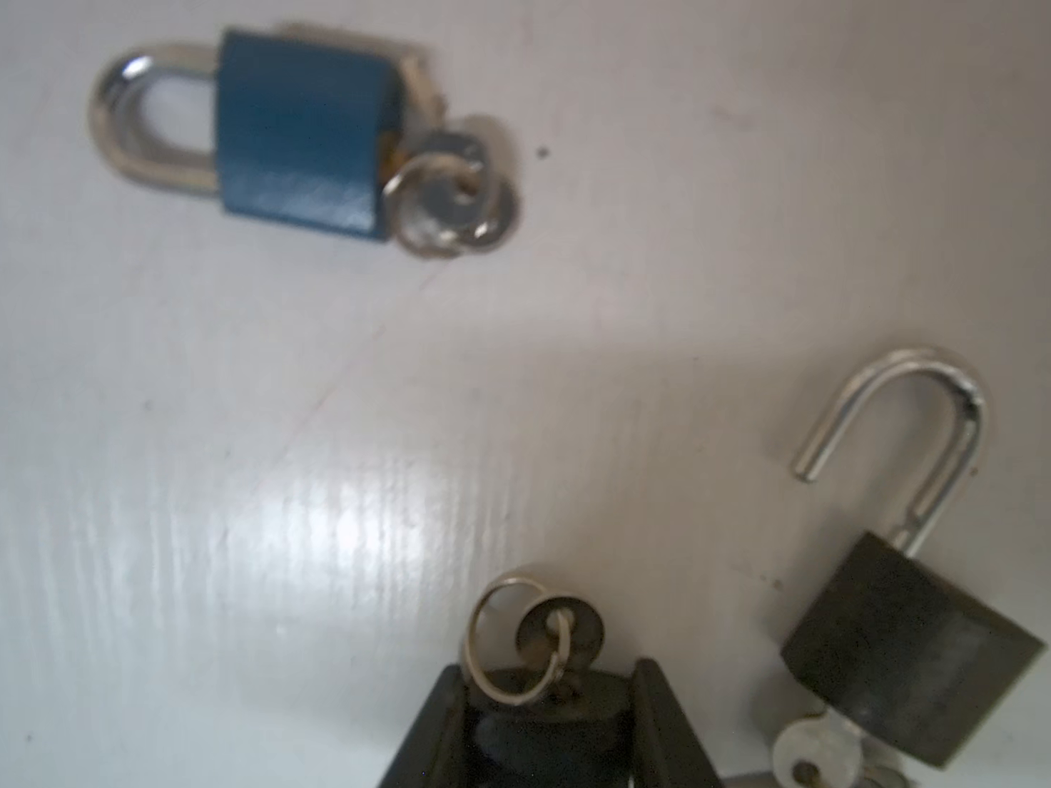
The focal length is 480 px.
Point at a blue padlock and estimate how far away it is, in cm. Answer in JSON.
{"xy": [316, 162], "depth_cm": 7.0}
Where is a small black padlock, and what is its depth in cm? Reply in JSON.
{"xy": [897, 646], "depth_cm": 8.6}
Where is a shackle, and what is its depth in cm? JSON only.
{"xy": [925, 361], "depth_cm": 8.2}
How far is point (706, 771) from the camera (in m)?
0.07
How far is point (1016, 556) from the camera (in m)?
0.09
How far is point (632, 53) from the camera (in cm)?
7.5
